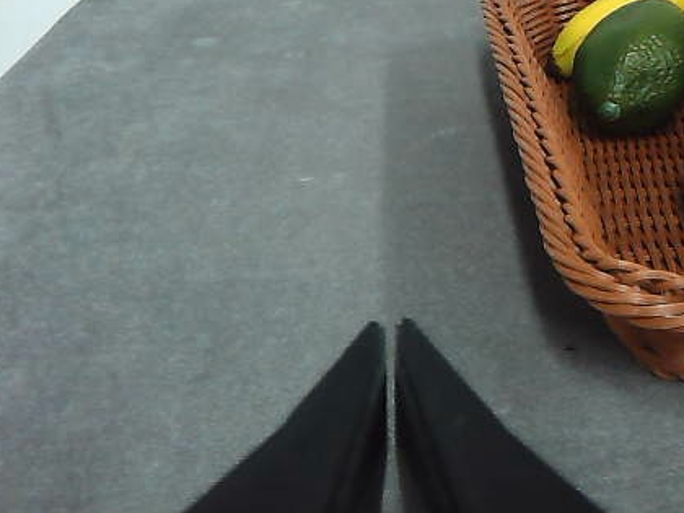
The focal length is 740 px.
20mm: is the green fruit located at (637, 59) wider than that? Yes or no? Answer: Yes
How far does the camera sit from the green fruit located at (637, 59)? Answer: ~339mm
